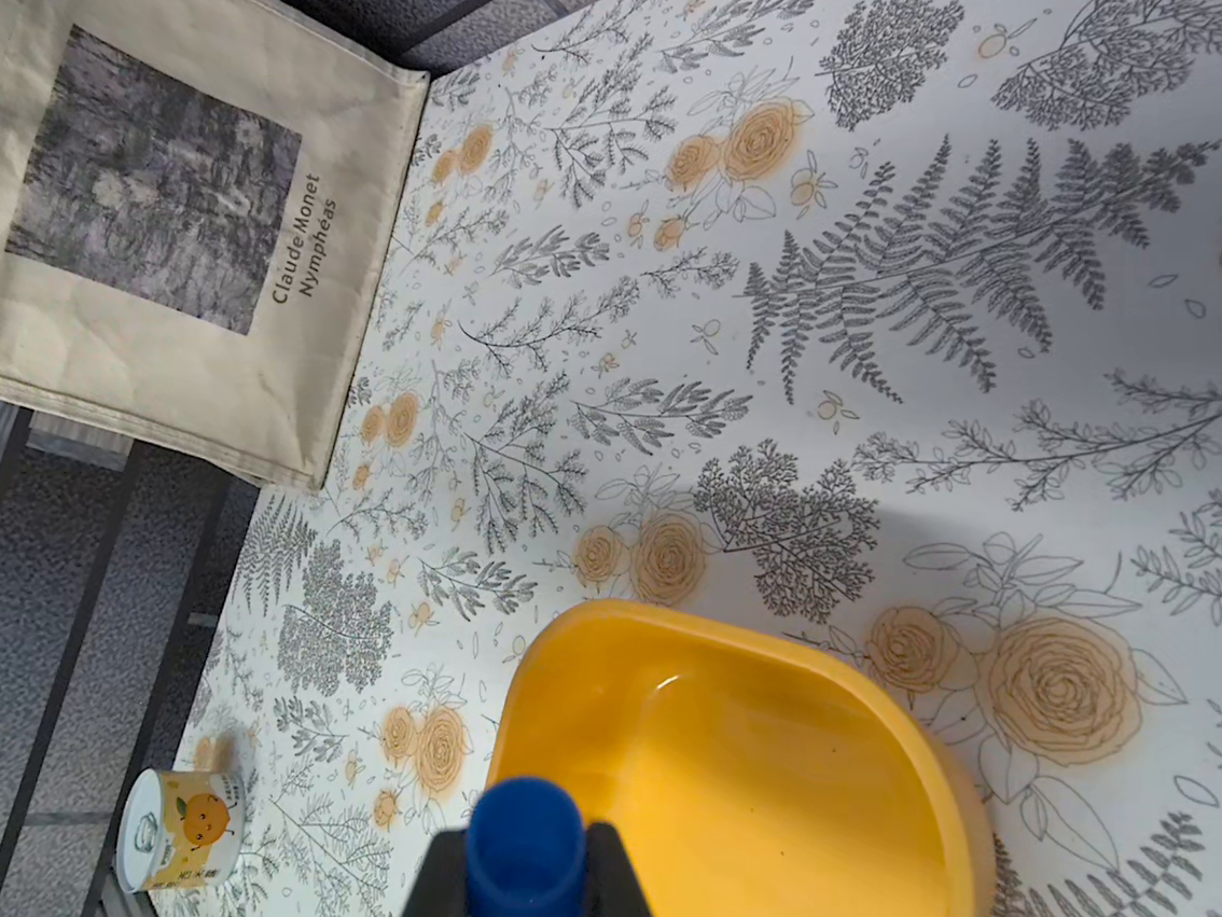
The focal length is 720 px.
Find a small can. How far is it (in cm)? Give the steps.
Pixel: (180, 844)
Edges: (118, 830), (242, 832)
Size in the image = sqrt((242 - 118)^2 + (832 - 830)^2) = 124 px
Physical size: about 8.6 cm
Distance from the camera = focal length * physical size / size in the image = 720 * 8.6 / 124 = 49.9 cm
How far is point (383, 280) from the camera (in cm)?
60.2
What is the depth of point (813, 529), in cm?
28.1
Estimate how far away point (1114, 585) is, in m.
0.212
